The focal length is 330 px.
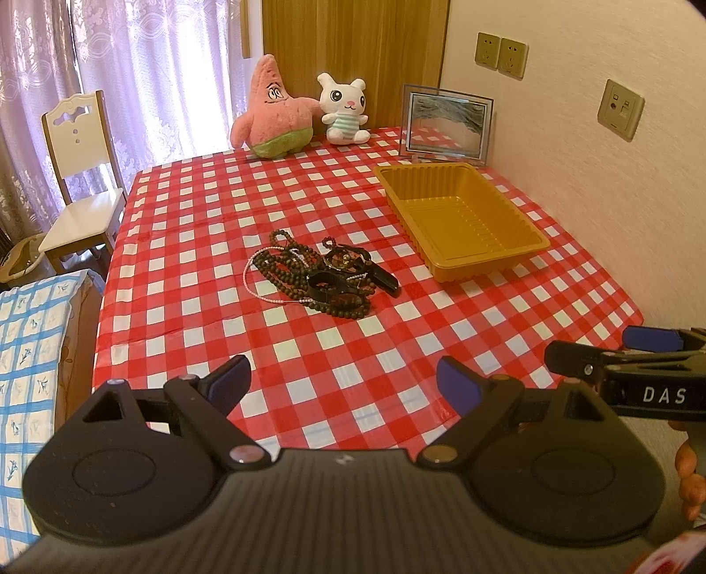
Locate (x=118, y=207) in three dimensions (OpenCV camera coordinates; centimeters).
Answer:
(-105.1, -33.2, 124.9)

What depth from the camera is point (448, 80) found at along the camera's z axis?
0.78 m

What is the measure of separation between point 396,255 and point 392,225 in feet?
0.26

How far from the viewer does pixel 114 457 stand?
0.05 metres

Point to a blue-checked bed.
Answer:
[25,353]

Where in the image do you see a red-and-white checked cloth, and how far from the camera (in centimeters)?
(211,230), 52.7 centimeters

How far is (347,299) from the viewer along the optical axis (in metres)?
0.40

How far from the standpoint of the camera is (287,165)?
69.4cm

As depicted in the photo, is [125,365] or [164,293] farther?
[164,293]

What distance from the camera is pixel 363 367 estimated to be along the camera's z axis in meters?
0.36

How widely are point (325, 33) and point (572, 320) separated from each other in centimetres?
78.5

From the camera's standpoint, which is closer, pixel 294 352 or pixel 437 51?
pixel 294 352

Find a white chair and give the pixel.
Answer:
(79, 155)

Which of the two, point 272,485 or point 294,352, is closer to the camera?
point 272,485

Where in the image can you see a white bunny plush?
(341,111)

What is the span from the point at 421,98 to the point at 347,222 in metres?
0.36

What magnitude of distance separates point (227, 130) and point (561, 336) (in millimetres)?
1628

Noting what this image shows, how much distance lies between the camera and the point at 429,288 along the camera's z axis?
446 millimetres

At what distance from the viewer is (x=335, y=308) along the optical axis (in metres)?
0.41

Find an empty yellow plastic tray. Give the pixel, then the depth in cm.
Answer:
[481, 257], 40.5 cm

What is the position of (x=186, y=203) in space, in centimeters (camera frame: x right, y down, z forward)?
(-30.8, -14.8, 58.2)

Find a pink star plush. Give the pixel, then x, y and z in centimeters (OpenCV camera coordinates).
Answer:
(274, 111), at (-14.7, -35.8, 62.9)

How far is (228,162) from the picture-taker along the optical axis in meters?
0.70
